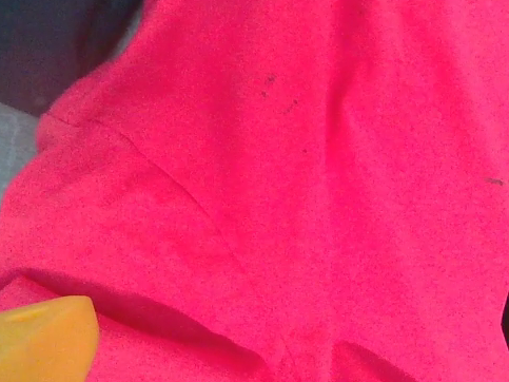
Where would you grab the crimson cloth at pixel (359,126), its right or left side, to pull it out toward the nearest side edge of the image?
right
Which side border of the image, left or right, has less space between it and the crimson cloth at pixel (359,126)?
right
